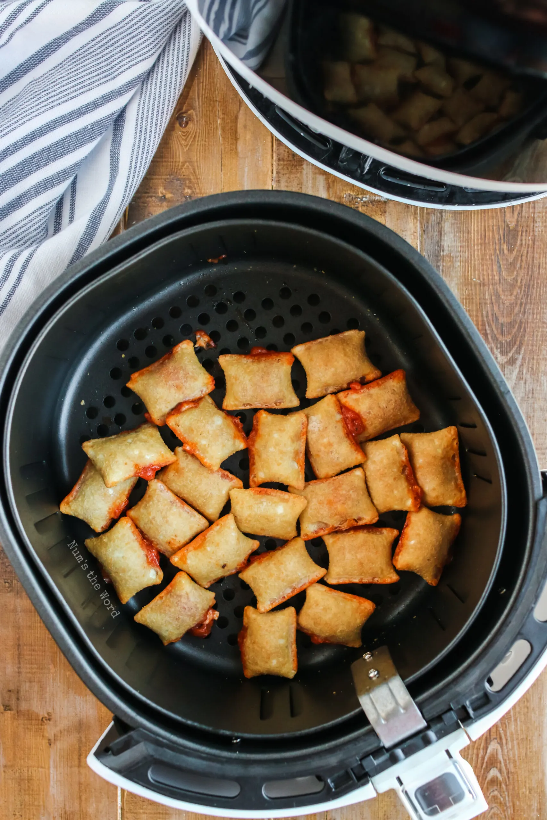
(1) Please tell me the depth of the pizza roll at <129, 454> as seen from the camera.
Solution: 0.429 meters
